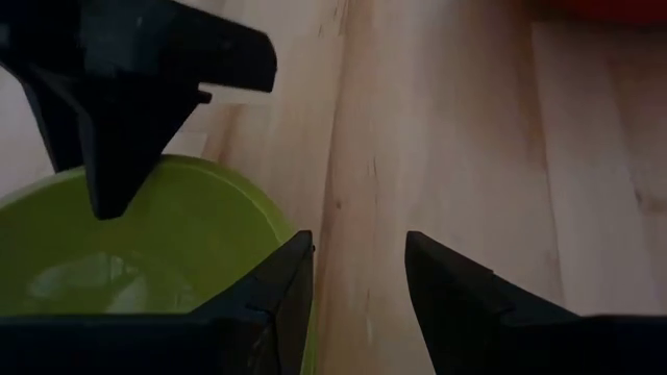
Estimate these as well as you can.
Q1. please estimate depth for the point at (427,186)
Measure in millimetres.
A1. The point at (427,186) sits about 218 mm away.

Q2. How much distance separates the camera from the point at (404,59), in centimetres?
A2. Close to 25.5 cm.

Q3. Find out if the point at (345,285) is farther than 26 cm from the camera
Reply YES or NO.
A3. NO

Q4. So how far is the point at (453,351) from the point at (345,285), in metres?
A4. Best guess: 0.130 m.

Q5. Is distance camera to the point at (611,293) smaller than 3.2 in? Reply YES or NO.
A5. NO

